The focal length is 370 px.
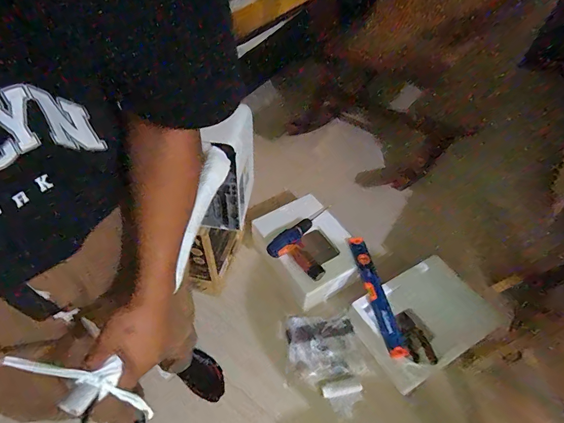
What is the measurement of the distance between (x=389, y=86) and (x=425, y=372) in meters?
0.786

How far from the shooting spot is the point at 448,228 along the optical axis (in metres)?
1.304

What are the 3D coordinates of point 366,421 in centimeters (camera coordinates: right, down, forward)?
(24.5, 61.1, 108.9)

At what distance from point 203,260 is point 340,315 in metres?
0.479

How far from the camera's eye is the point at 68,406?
0.433 meters

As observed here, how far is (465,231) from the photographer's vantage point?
4.071 ft

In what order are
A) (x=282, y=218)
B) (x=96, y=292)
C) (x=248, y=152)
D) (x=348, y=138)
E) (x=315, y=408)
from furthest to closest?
(x=348, y=138) → (x=282, y=218) → (x=315, y=408) → (x=248, y=152) → (x=96, y=292)

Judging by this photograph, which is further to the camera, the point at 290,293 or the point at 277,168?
the point at 277,168

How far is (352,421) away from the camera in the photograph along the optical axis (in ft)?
3.550

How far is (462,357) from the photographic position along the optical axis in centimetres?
115.1

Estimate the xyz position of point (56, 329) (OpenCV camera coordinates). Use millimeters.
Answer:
(-330, 173, 514)

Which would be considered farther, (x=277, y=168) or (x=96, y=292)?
(x=277, y=168)

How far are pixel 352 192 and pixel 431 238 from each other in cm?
43.3

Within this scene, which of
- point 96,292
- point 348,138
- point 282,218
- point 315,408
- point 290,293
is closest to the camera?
point 96,292

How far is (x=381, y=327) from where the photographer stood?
113.0 centimetres

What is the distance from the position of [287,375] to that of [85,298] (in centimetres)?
81.1

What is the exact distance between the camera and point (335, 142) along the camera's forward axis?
1.770m

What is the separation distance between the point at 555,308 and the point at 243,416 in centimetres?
91.2

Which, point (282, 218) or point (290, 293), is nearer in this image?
point (290, 293)

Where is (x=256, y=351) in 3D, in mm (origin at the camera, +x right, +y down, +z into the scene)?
(-83, 457, 1192)

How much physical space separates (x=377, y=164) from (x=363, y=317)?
745 mm

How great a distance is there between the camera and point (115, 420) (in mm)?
981

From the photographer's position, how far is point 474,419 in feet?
3.496
